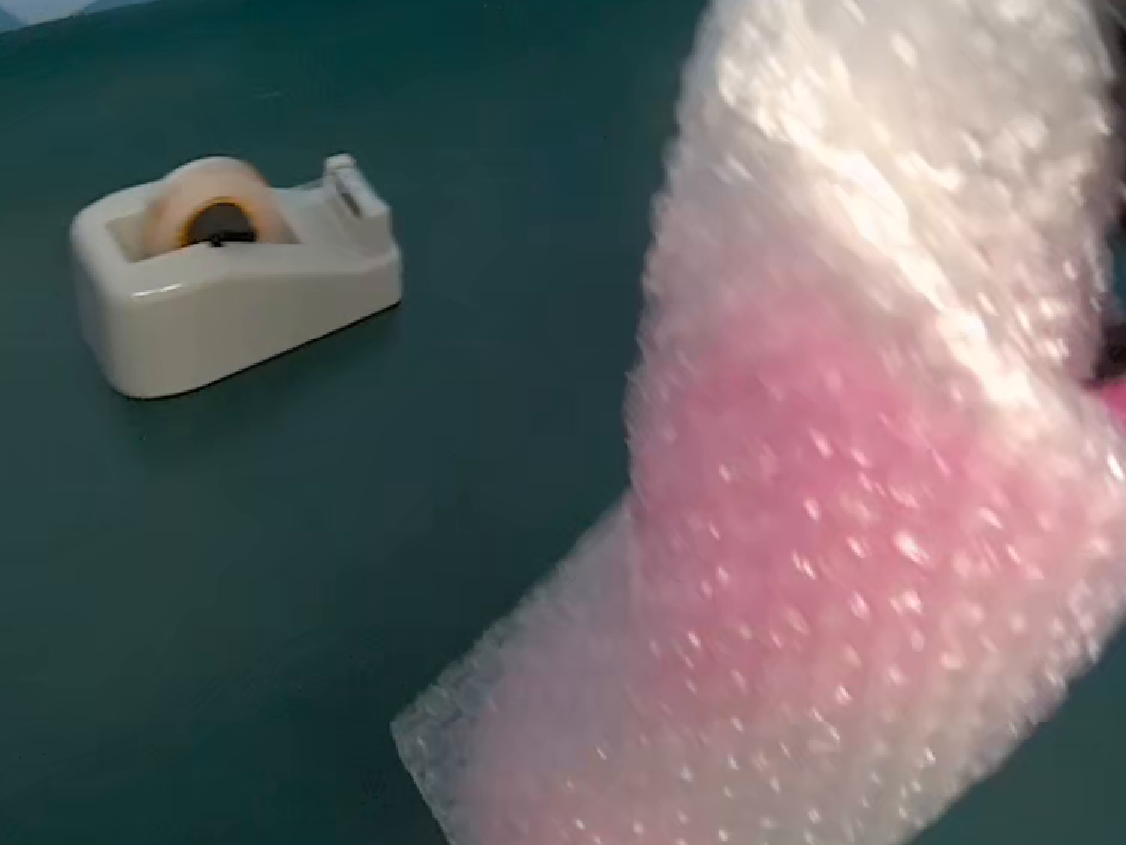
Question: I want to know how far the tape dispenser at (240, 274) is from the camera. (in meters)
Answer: 0.338 meters.

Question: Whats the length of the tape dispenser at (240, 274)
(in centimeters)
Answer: 10.7 centimeters.

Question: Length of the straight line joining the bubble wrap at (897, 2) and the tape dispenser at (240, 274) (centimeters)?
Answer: 26.7 centimeters.

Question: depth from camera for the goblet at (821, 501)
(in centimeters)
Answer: 14.1 centimeters.

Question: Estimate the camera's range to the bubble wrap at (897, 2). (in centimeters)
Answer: 12.6 centimeters.

